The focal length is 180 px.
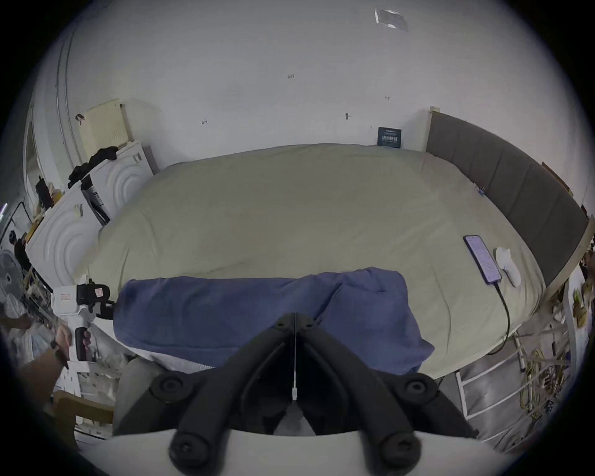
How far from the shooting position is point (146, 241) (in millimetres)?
455

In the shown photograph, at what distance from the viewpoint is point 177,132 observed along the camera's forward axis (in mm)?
996

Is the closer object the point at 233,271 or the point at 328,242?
the point at 233,271

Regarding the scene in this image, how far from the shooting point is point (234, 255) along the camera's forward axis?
387mm

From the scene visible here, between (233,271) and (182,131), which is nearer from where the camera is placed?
(233,271)

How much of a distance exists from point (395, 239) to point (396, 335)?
0.824ft

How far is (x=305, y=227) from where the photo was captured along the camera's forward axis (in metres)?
0.44

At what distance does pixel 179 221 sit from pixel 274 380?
602 millimetres

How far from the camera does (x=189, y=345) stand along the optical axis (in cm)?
23.4

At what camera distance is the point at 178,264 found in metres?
0.38

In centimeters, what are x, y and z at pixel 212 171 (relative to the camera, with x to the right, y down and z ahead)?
(-45.2, -35.5, 82.3)

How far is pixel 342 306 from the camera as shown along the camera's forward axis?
246 millimetres

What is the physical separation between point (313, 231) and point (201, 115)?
48.15 inches

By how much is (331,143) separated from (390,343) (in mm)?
1133

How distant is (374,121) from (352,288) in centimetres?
115.2

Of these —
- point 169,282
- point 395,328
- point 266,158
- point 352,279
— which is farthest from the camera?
point 266,158

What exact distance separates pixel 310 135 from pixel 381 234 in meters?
0.93

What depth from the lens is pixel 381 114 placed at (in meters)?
0.88

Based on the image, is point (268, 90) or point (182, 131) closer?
point (268, 90)

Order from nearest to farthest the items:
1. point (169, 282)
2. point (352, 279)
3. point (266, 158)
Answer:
point (352, 279) → point (169, 282) → point (266, 158)

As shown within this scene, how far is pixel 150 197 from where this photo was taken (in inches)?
27.89

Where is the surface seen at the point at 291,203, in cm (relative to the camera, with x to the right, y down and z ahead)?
(-1.7, -10.3, 51.4)

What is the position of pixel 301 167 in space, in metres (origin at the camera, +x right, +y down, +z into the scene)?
(0.018, -0.305, 0.718)
